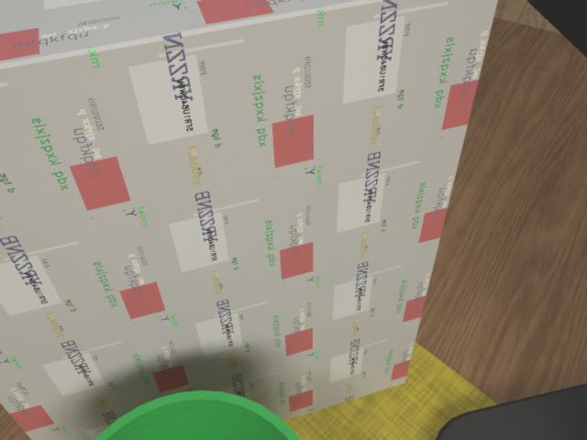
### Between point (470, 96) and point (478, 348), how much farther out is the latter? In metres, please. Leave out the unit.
0.142

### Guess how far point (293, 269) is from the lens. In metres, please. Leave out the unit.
0.203

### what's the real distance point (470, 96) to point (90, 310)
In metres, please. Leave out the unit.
0.132

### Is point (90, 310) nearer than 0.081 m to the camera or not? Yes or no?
No.

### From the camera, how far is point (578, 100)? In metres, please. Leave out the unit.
0.458

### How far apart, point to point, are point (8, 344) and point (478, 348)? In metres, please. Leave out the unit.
0.228

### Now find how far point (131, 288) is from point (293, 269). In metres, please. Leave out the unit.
0.054

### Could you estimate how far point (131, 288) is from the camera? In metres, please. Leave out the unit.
0.185

